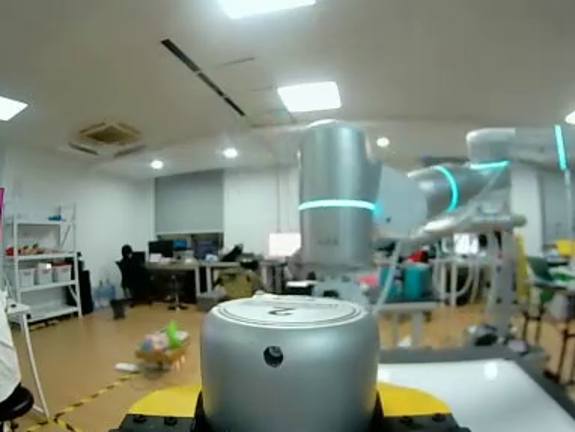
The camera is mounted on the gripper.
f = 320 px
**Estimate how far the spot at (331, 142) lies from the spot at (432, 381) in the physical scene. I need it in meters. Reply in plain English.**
As the crow flies, the spot at (432, 381) to the spot at (331, 142) is 0.52 m.

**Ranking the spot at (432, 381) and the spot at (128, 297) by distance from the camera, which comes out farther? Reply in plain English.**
Comparing the spot at (128, 297) and the spot at (432, 381), the more distant object is the spot at (128, 297).

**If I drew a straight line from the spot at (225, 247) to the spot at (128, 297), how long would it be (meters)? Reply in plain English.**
The real-world distance between the spot at (225, 247) and the spot at (128, 297) is approximately 2.01 m.

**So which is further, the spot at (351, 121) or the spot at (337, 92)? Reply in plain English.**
Of the spot at (351, 121) and the spot at (337, 92), the camera is farther from the spot at (351, 121).

